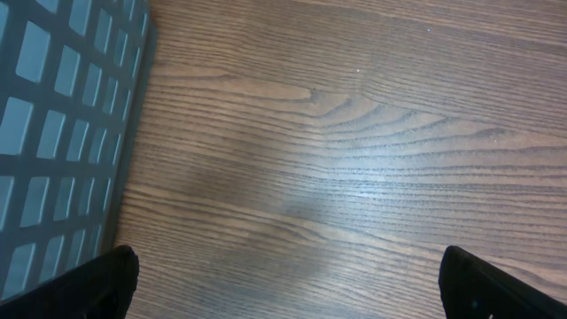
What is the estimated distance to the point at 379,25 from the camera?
0.288 m

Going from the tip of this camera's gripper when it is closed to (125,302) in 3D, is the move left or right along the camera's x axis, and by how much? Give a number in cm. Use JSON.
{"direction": "left", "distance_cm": 4.9}

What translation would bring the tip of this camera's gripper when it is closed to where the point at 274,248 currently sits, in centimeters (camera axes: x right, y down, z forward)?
(-0.9, 4.8, 17.2)

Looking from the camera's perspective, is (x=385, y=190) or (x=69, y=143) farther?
(x=385, y=190)

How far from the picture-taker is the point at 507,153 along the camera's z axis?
27.2cm

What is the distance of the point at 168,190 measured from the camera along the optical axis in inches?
10.81

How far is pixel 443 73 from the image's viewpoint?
0.923 ft

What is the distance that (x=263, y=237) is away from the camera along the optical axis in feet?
0.881

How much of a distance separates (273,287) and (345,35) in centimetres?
25.3

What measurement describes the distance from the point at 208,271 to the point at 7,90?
20.0 cm

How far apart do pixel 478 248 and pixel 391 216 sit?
8.6cm

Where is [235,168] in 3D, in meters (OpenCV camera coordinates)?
(-0.048, 0.008, 0.275)

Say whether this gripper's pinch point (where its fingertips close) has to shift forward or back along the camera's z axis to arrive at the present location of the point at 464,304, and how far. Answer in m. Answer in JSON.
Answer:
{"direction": "back", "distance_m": 0.019}

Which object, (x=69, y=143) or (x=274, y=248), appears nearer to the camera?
(x=69, y=143)

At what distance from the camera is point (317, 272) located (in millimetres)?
264

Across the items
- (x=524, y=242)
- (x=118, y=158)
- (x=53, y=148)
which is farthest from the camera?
(x=524, y=242)

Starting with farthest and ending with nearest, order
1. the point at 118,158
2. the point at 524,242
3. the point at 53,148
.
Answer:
1. the point at 524,242
2. the point at 118,158
3. the point at 53,148

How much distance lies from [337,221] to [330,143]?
0.074 m

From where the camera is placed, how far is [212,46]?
0.289m

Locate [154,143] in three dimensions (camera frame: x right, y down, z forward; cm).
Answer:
(-12.7, -1.6, 28.0)

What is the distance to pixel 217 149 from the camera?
278 mm

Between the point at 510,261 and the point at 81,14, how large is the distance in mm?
384

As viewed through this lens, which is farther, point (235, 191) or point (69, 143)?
point (235, 191)

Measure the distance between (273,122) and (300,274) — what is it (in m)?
0.145

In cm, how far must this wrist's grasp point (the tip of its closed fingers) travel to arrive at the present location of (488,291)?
5.7

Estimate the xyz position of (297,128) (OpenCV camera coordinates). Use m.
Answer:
(0.012, -0.030, 0.279)

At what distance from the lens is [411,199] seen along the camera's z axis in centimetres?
26.9
